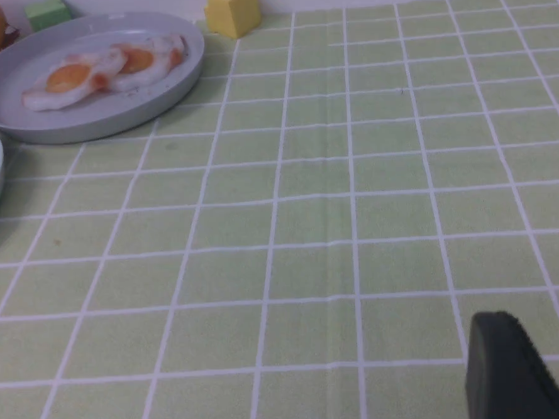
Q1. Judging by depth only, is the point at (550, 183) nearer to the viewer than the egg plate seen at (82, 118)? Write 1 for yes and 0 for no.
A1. 1

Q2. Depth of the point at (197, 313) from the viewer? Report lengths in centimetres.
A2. Approximately 29.7 cm

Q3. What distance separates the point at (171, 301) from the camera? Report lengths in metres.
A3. Approximately 0.306 m

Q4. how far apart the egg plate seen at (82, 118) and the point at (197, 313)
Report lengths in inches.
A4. Approximately 8.7 in

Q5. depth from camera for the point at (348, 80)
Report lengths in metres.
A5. Approximately 0.447 m

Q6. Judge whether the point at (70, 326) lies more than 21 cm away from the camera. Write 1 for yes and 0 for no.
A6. 1

